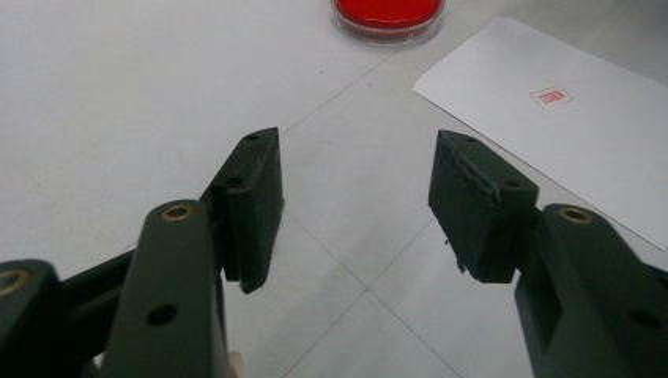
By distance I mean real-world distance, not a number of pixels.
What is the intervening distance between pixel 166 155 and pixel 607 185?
0.231 metres

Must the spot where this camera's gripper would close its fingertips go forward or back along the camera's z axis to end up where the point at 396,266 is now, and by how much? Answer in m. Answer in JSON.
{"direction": "forward", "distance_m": 0.044}

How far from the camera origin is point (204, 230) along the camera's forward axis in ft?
0.232

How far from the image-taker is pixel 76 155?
0.619 feet

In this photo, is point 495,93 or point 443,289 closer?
point 443,289

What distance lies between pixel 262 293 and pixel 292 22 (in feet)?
0.642

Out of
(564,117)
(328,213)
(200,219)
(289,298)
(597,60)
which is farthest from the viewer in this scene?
(597,60)

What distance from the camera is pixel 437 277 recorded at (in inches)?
5.84

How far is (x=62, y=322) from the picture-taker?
2.45 inches

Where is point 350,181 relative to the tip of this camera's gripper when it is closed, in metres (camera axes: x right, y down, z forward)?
(0.004, 0.001, 0.068)

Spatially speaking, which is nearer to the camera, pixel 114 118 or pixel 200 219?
pixel 200 219

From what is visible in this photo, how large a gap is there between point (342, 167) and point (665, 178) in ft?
0.533

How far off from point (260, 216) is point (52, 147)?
0.181m

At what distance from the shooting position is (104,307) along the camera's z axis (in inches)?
2.63

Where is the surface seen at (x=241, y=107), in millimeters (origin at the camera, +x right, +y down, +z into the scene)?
(-56, -49, 205)

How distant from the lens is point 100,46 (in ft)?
0.789

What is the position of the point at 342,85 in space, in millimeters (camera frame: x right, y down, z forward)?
(5, -65, 213)

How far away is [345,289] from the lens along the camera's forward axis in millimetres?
147

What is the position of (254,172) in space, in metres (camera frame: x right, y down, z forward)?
(-0.020, -0.004, 0.084)

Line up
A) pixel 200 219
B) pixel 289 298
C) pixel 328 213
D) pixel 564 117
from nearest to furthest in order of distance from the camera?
pixel 200 219, pixel 289 298, pixel 328 213, pixel 564 117

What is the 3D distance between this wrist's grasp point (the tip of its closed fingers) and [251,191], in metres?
0.038

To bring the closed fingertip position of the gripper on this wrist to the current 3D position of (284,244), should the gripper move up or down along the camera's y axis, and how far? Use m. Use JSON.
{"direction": "down", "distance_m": 0.030}

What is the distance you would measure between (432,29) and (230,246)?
0.224 m

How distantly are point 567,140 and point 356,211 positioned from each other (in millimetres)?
124

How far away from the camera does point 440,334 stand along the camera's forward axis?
0.136 meters

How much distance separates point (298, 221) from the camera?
165mm

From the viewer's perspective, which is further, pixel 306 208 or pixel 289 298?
pixel 306 208
